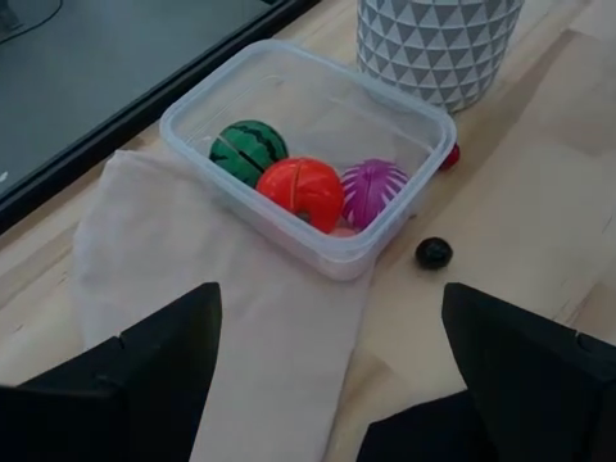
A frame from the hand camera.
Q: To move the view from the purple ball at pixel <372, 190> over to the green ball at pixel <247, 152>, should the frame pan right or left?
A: Left.
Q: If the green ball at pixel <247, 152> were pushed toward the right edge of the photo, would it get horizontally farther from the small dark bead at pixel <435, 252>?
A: No.
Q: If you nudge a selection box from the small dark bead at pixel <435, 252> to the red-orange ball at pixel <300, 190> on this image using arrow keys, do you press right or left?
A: Left.
